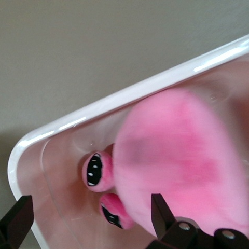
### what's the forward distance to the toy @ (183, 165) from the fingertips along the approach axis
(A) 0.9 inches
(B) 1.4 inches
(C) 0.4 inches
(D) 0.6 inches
B

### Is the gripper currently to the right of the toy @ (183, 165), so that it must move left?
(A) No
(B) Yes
A

